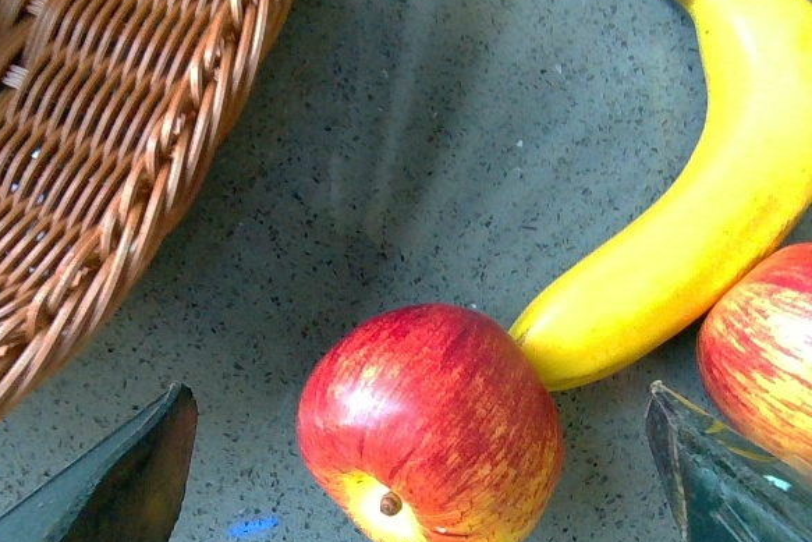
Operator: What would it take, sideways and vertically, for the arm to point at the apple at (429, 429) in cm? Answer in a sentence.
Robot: Relative to where the gripper currently aims, the apple at (429, 429) lies 0.6 cm right and 2.4 cm down.
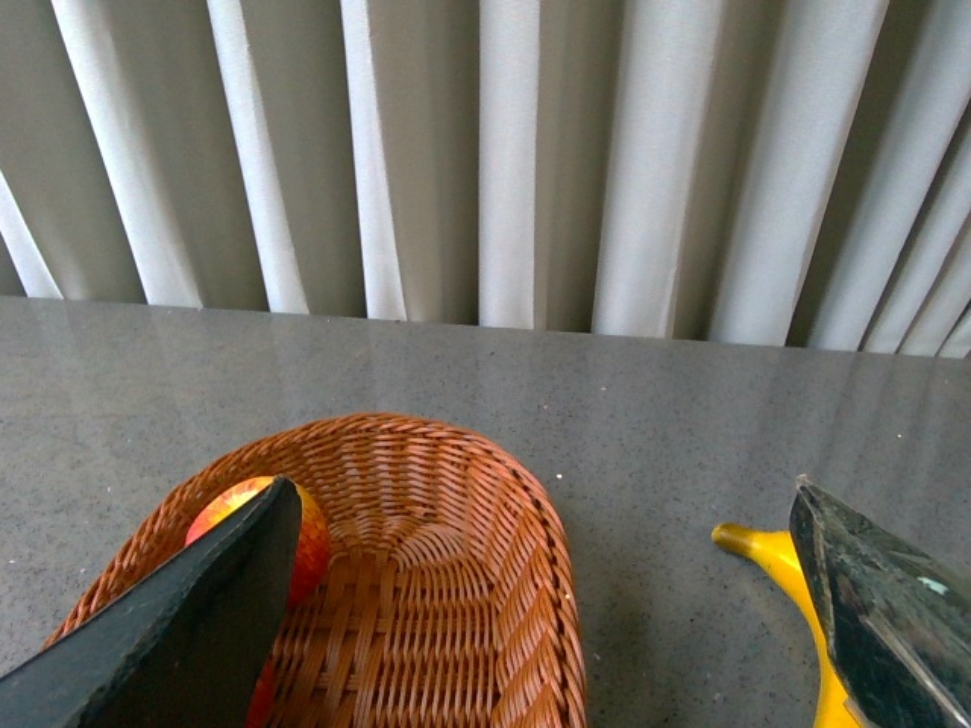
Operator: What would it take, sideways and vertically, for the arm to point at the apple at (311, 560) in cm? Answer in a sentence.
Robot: Relative to where the gripper currently aims, the apple at (311, 560) lies 10.1 cm left and 17.8 cm down.
